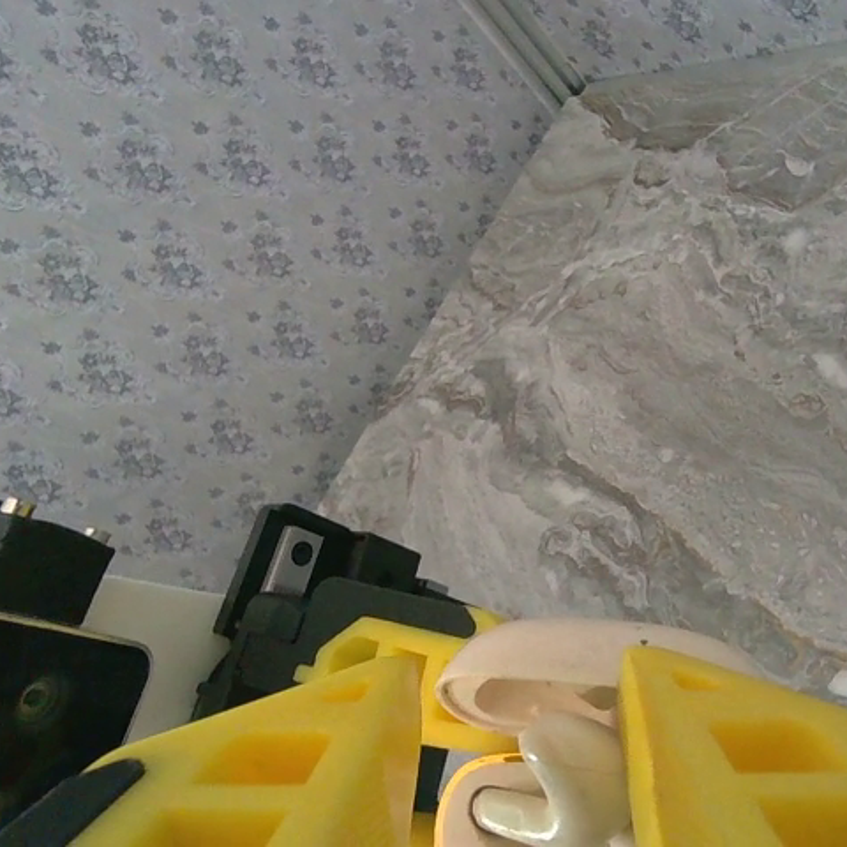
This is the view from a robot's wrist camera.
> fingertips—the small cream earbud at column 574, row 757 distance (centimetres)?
1.5 cm
